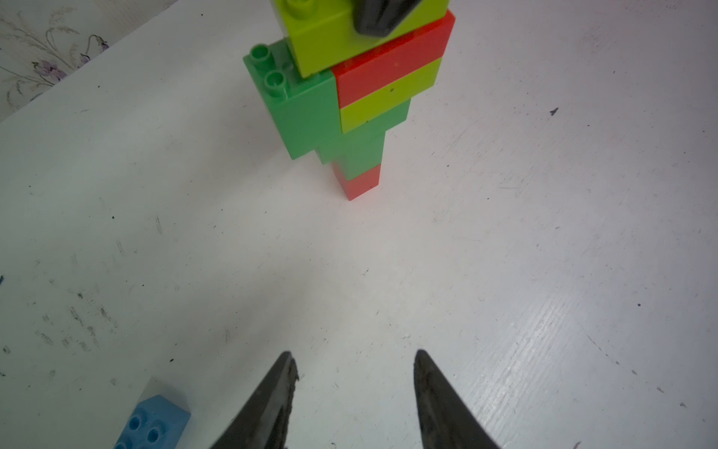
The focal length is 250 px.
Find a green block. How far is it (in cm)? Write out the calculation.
Location: (303, 101)
Edges: (266, 106), (333, 73)
Span in pixels = √((333 - 266)² + (106 - 73)²) = 75 px
Real span ≈ 2.9 cm
Distance = focal length × real span / span in pixels = 250 × 2.9 / 75 = 9.7 cm
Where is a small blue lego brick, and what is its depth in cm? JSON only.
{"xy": [158, 420], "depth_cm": 17.3}
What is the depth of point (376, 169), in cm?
20.5
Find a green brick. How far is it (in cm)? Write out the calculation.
Location: (387, 124)
Edges: (319, 156), (407, 111)
Span in pixels = √((407 - 319)² + (156 - 111)²) = 99 px
Real span ≈ 6.0 cm
Distance = focal length × real span / span in pixels = 250 × 6.0 / 99 = 15.2 cm
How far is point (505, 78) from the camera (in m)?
0.273
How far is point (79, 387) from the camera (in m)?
0.198
